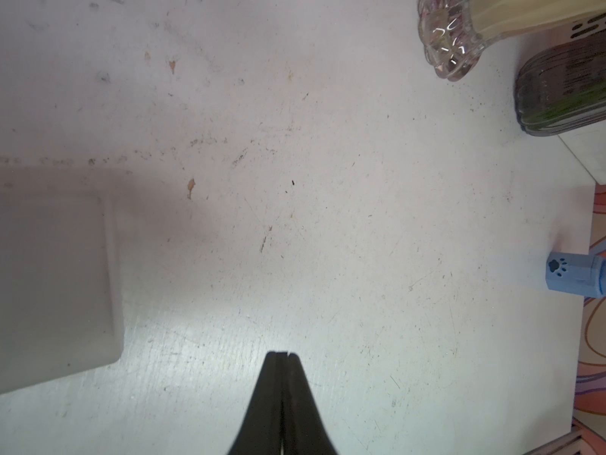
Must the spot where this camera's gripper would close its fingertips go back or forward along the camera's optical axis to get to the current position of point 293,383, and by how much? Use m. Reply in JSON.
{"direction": "back", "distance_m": 0.019}

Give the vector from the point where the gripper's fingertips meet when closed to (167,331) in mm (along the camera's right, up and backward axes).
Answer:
(-67, -6, -40)

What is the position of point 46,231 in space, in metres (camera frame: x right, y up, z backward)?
(-0.099, -0.001, -0.088)

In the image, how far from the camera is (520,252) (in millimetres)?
390

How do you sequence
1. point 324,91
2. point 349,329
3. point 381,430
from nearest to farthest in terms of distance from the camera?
point 324,91 → point 349,329 → point 381,430

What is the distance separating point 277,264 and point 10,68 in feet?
0.519

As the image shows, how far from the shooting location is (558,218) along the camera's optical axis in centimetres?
46.8

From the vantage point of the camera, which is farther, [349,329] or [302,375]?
[349,329]

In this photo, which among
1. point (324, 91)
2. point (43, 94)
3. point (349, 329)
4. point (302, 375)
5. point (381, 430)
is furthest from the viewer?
point (381, 430)

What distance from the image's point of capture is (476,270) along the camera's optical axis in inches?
12.66

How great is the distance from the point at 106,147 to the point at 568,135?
0.633m

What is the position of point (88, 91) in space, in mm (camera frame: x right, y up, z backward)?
(-103, 61, -112)

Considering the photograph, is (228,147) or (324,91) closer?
(228,147)

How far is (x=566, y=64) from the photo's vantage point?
13.40 inches

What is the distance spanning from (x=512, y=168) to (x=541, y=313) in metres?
0.236

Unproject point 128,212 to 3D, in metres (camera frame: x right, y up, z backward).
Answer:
(-0.090, 0.007, -0.123)

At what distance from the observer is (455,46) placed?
0.249m

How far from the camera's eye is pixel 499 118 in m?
0.340

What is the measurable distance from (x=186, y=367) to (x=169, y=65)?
159mm

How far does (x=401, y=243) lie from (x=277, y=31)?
0.190 metres

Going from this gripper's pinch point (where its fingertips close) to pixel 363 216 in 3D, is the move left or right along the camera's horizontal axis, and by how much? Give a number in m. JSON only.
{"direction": "right", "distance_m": 0.057}

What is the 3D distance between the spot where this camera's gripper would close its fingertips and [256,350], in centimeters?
8.0

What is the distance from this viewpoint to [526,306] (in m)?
0.407

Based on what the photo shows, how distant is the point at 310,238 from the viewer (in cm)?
18.7

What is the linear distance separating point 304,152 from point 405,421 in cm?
25.8

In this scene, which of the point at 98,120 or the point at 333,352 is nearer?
the point at 98,120

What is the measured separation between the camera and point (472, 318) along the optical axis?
32.2 cm
